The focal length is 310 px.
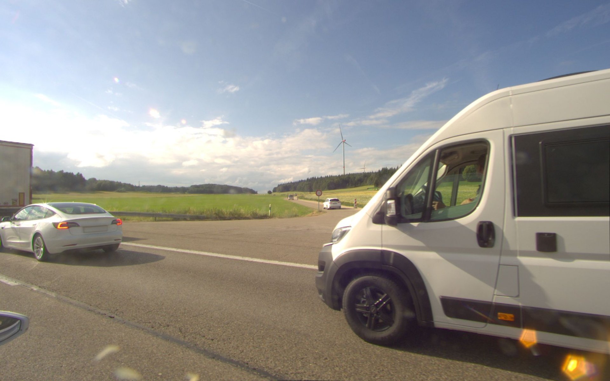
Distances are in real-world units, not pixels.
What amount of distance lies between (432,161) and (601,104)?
1243mm

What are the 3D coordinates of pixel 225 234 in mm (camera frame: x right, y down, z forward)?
(-3491, 1593, 13585)

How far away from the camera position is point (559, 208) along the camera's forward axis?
7.87 feet

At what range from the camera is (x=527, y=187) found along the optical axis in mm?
2539

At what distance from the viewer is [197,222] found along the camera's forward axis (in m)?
21.5

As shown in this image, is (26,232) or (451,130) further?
(26,232)

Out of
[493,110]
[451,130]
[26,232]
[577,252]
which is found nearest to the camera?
[577,252]

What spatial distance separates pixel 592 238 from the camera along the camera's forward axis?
2312 millimetres

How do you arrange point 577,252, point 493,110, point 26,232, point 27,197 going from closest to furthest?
point 577,252 → point 493,110 → point 26,232 → point 27,197

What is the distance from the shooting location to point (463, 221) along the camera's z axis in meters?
2.78

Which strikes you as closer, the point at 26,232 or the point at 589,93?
the point at 589,93

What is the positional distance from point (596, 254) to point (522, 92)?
1349 millimetres

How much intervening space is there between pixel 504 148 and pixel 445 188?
0.56 meters

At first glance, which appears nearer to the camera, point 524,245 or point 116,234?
point 524,245

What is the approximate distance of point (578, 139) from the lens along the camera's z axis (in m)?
2.40

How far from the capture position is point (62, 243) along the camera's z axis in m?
7.65

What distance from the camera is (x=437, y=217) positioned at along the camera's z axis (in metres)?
2.92

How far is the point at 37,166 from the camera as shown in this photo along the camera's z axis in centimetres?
1472

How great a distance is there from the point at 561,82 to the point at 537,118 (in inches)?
12.9

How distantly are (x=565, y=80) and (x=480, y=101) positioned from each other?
609mm

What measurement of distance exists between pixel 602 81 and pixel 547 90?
33 cm

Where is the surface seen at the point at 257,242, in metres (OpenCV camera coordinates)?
(-1.70, 1.55, 10.99)

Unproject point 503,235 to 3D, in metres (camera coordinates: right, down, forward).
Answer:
(1.66, 0.32, 2.62)
